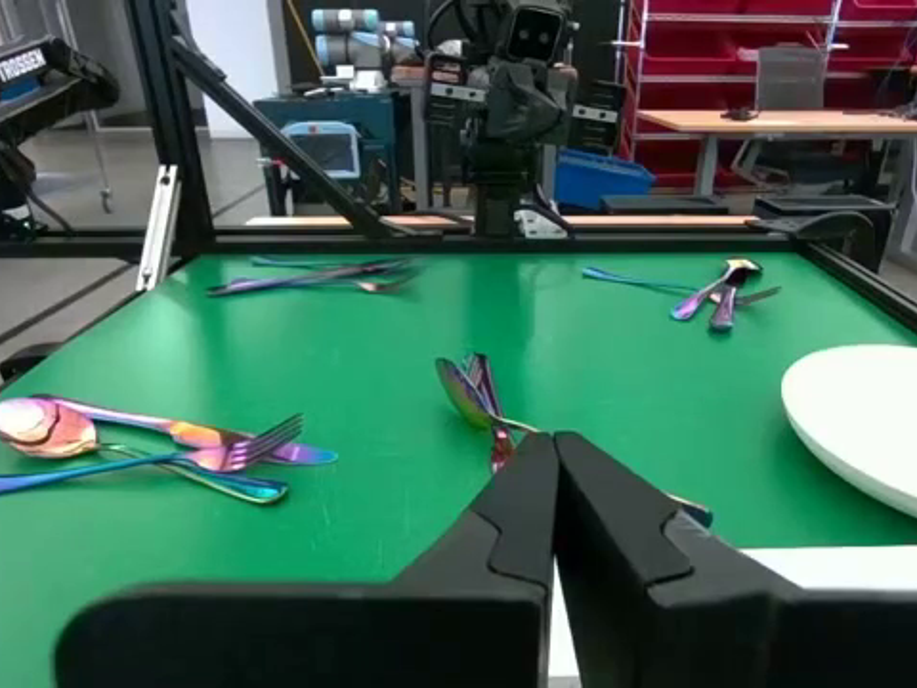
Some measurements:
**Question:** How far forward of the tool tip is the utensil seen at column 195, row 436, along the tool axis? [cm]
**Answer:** 24.4 cm.

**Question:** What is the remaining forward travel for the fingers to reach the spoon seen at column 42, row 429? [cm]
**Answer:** 22.8 cm.

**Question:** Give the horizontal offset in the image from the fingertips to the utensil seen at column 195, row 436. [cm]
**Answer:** Left by 19.7 cm.

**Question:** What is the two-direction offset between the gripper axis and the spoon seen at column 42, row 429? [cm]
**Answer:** Left by 28.0 cm; down by 11.8 cm.

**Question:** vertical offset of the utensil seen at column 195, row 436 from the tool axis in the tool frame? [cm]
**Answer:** Down by 13.1 cm.

